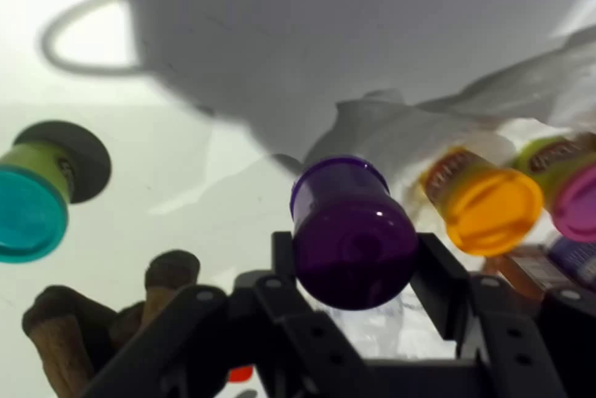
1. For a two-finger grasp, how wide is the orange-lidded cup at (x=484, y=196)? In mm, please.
61
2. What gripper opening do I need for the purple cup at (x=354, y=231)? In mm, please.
41
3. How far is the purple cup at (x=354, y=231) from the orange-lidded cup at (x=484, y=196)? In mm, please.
112
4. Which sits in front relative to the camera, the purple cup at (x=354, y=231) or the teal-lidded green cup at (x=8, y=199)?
purple cup
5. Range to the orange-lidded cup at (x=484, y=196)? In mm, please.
230
